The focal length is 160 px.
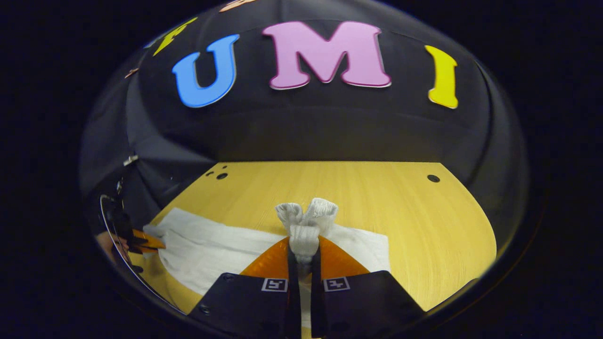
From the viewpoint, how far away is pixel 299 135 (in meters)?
0.550

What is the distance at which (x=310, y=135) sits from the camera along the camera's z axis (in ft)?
1.789

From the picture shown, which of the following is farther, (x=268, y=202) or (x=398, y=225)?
(x=268, y=202)

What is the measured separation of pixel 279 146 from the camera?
1.950ft

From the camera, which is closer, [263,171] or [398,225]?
[398,225]

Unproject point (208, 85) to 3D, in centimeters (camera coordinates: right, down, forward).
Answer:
(-34.2, -36.1, 38.2)

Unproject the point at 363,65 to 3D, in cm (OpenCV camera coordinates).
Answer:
(19.6, -39.5, 33.7)

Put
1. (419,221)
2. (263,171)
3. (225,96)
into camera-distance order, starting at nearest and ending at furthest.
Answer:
(419,221)
(225,96)
(263,171)

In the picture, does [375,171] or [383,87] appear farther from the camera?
[375,171]

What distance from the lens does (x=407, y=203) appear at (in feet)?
1.171

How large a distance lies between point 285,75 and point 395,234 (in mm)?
594

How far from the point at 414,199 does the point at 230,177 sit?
0.705 meters

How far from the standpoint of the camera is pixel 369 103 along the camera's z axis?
1.422 feet

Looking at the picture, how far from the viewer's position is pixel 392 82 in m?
0.362

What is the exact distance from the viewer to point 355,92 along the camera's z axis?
1.354 ft

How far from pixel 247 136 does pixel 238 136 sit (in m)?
0.040

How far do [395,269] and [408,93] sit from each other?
1.993 feet

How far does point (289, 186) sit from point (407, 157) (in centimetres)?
53.0

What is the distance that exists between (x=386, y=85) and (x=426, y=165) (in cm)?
43.2

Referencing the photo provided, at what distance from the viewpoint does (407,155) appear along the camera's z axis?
54.8 centimetres

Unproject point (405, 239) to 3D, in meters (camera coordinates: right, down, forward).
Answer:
(0.237, 0.173, 0.256)

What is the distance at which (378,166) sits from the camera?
55.1cm

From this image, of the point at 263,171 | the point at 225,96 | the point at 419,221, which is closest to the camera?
the point at 419,221
